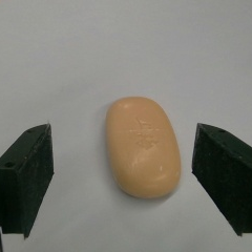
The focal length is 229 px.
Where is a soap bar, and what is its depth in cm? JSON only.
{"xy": [142, 145], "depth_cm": 17.7}
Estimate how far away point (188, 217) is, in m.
0.173
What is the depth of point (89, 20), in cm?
30.8
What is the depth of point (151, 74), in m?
0.258
